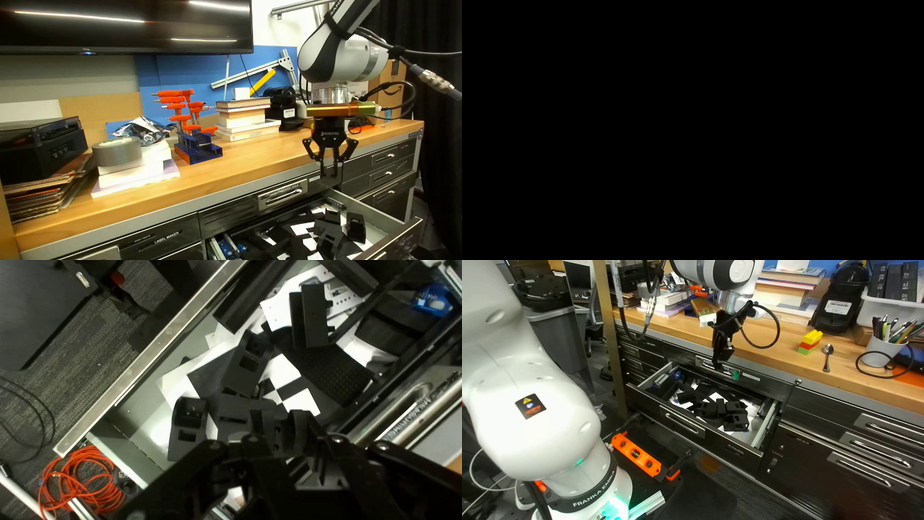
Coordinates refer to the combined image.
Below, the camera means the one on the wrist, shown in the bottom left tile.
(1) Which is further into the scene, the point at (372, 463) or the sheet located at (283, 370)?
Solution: Of the pair the point at (372, 463) and the sheet located at (283, 370), the one farther out is the sheet located at (283, 370).
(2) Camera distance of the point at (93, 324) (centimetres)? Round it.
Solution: From where the picture was taken, the point at (93, 324) is about 107 centimetres away.
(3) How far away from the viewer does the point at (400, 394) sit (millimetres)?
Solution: The point at (400, 394) is at a depth of 299 millimetres.
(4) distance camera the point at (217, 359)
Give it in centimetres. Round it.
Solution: The distance between the lens and the point at (217, 359) is 38 centimetres.
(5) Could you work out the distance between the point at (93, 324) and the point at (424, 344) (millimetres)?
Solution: distance from the point at (93, 324) to the point at (424, 344) is roughly 1103 millimetres
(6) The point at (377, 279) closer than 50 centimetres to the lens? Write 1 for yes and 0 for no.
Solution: 1
